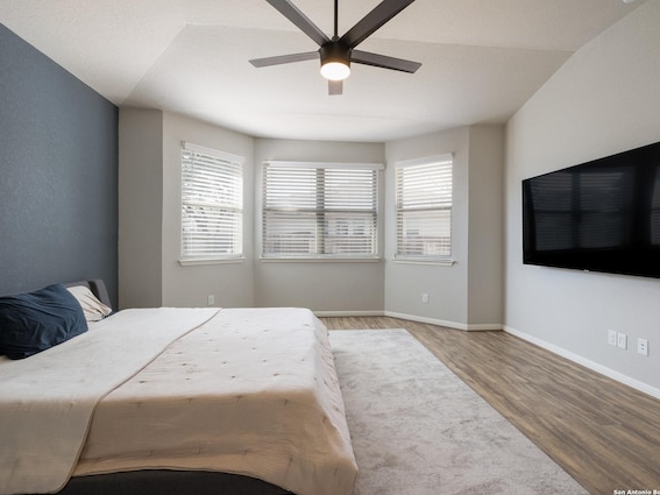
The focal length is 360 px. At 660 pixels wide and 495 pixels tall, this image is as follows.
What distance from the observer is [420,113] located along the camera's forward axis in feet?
14.3

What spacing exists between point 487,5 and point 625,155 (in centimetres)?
155

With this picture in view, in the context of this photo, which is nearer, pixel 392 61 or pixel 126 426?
pixel 126 426

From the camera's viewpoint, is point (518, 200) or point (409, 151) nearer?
point (518, 200)

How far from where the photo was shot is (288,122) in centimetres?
470

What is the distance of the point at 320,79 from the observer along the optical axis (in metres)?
3.69

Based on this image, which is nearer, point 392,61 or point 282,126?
point 392,61

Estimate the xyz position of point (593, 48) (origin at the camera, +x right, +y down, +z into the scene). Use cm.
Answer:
(233, -176, 313)

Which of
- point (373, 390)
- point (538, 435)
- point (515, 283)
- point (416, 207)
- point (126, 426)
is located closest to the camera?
point (126, 426)

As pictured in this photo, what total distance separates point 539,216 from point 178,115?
4233mm

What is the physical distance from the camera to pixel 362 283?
5.45 meters

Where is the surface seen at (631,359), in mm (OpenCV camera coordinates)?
(2368, 877, 2769)

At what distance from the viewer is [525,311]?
4168 mm

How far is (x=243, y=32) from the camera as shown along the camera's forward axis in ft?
9.99

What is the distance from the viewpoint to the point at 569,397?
257cm

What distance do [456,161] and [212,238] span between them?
11.1 ft

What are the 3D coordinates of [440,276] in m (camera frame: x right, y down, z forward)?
(1.50, 0.40, 4.87)

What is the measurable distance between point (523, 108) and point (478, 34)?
1524 millimetres

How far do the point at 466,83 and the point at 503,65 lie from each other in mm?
373

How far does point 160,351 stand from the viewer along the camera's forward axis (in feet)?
6.71

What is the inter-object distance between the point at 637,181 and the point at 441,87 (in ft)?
6.64

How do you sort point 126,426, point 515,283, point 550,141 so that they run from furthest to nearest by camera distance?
point 515,283
point 550,141
point 126,426

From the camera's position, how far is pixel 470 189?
4.61 metres
